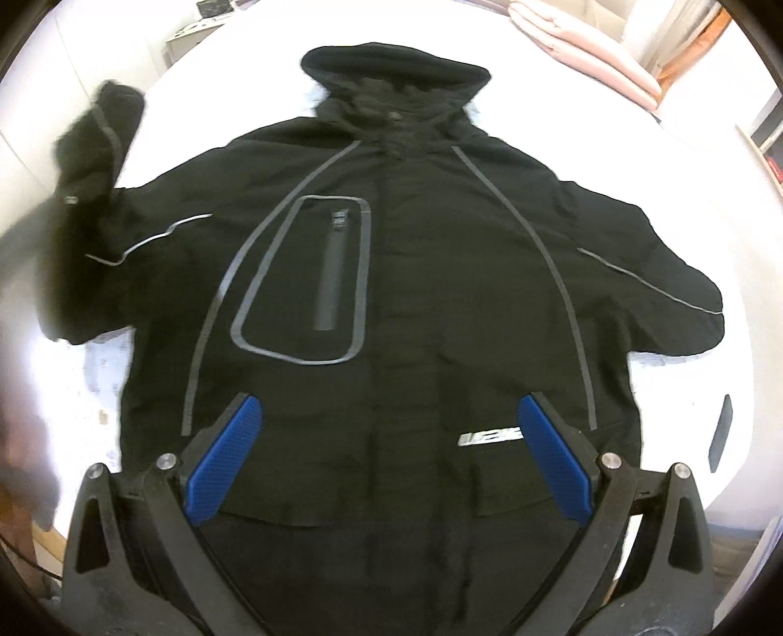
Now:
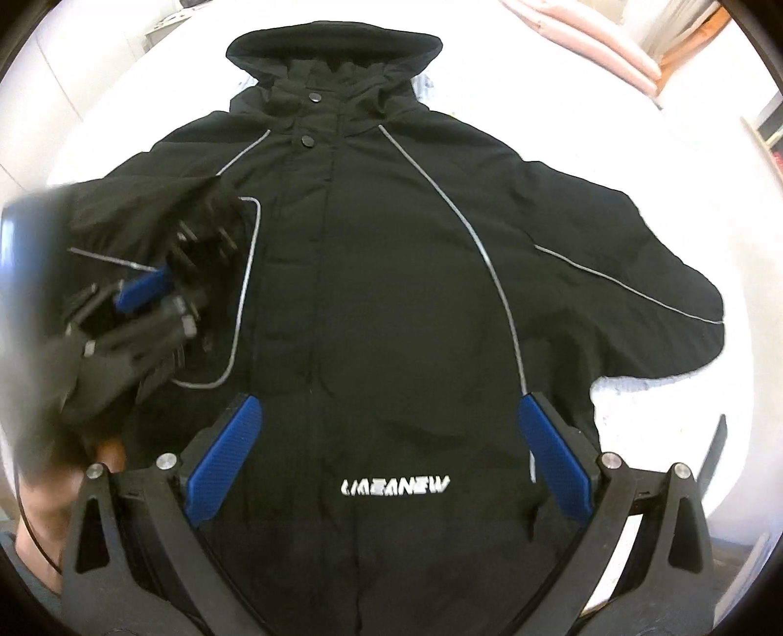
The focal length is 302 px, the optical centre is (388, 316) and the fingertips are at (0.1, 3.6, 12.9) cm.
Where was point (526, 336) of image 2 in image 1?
[581, 317]
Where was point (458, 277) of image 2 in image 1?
[532, 273]
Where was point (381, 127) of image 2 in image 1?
[455, 148]
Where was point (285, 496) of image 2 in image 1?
[415, 462]
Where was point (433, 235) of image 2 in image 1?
[508, 240]
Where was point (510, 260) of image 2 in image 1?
[564, 260]
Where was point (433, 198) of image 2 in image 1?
[504, 210]
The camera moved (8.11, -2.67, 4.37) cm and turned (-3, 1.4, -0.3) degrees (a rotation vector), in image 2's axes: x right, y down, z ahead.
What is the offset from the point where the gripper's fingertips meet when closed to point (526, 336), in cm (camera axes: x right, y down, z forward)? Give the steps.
In image 1: (581, 317)
Lens distortion: too large to triangulate
Estimated depth ~ 22.7 cm
Right of the camera ~ 11.2 cm
Down from the camera ~ 1.6 cm
Offset = (right, down, depth) - fingertips = (11.2, 1.6, 22.7) - (0.1, 3.6, 12.9) = (11.1, -2.0, 9.8) cm
If I closed now, would that point be between the fingertips? no
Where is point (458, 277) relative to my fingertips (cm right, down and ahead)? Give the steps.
In image 1: (532, 273)
Lens distortion: too large to triangulate
Estimated depth ~ 22.8 cm
Right of the camera = (x - centre x) * depth / focal length = (458 - 388) * 22.8 / 302 = 5.3 cm
Down from the camera = (y - centre y) * depth / focal length = (277 - 316) * 22.8 / 302 = -2.9 cm
Offset = (right, down, depth) - fingertips = (5.3, -2.9, 22.8) - (0.1, 3.6, 12.9) = (5.2, -6.5, 9.9) cm
If I closed now, would that point be between the fingertips? no
